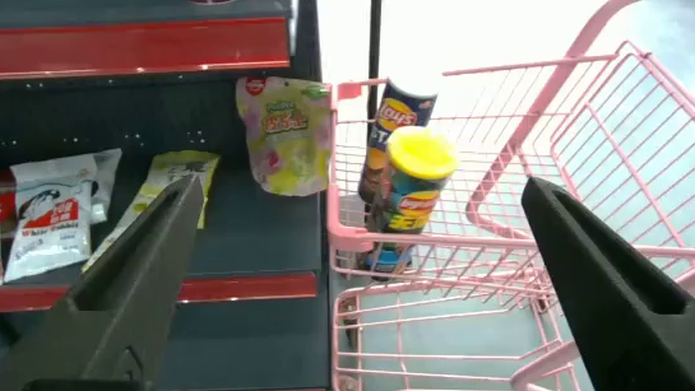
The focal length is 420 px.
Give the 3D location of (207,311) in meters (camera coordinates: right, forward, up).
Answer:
(-0.347, 1.014, -0.289)

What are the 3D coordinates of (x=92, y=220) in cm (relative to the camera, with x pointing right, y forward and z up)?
(-44.0, 70.0, -4.5)

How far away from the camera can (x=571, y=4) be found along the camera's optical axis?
8.567 feet

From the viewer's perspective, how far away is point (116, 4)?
36.6cm

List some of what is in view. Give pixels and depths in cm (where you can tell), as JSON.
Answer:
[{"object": "cart", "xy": [497, 228]}, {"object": "pale green bag", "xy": [286, 135], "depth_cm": 71.1}]

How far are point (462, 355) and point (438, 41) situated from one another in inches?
69.66

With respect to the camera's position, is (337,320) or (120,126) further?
(337,320)

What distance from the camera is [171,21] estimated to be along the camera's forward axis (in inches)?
13.72

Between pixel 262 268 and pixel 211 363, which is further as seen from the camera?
pixel 211 363

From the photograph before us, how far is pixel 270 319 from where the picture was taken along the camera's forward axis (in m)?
1.005

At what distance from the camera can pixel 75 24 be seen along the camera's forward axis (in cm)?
34.6

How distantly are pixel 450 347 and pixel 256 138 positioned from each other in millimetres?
778

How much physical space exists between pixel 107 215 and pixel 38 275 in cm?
14.0

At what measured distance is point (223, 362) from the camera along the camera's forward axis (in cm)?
93.9

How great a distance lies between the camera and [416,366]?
108.0 centimetres

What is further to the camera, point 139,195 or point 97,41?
point 139,195

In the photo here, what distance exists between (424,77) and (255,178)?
40.3 centimetres

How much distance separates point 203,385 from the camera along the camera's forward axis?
0.910 m
